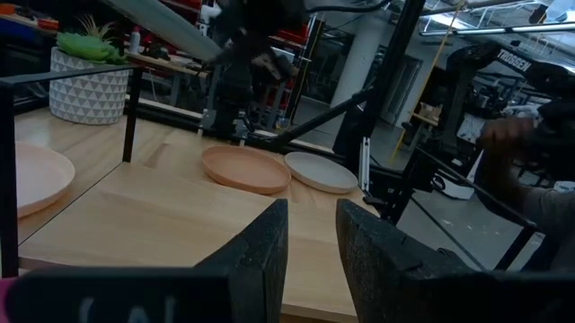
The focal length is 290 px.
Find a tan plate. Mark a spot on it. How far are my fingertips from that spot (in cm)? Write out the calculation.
Where the fingertips would meet: at (316, 215), depth ≈ 11.0 cm
Tan plate: at (246, 170), depth ≈ 62.8 cm
Ahead = object depth - fingertip depth = 62.8 - 11.0 = 51.8 cm
Right of the fingertips ≈ -10.4 cm
Down from the fingertips ≈ -0.5 cm
Straight-line distance = sqrt(ahead^2 + right^2 + down^2) = sqrt(51.8^2 + (-10.4)^2 + (-0.5)^2) = 52.8 cm
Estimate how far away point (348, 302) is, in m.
0.300
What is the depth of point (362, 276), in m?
0.079
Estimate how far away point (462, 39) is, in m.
3.940
